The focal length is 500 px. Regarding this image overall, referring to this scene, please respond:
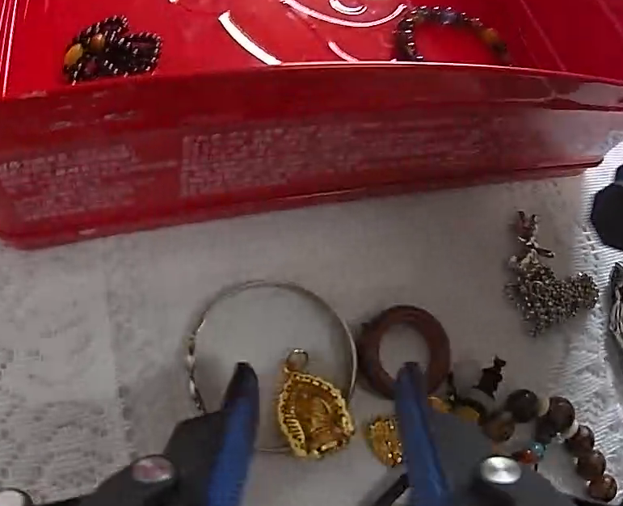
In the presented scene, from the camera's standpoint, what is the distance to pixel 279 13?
194mm

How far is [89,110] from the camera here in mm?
88

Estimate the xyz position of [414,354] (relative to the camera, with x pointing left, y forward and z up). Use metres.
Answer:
(-0.032, 0.152, -0.032)

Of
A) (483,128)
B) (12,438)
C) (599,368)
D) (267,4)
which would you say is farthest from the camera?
(267,4)

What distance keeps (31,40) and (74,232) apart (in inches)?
3.57

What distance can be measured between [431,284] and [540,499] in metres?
0.10

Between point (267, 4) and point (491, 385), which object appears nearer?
point (491, 385)

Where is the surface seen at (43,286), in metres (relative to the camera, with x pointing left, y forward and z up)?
(0.079, 0.131, -0.010)

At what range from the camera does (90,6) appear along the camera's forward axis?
0.564ft

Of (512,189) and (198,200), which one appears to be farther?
(512,189)

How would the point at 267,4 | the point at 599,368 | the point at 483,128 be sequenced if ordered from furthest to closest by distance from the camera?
the point at 267,4 → the point at 599,368 → the point at 483,128

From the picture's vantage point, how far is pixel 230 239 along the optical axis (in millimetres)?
152

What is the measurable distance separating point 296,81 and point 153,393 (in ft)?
0.29

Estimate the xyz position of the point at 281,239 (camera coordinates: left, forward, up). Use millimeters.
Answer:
(9, 156, 4)

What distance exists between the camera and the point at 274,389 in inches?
5.44

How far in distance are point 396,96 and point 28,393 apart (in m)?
0.13

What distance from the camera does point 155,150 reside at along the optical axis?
0.11 metres

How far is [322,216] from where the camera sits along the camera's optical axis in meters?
0.16

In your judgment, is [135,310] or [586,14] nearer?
[135,310]

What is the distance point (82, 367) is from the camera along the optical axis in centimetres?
12.6

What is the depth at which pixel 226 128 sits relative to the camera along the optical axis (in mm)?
109

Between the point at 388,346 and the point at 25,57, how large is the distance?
6.59 inches

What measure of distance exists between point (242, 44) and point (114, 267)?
10.1cm
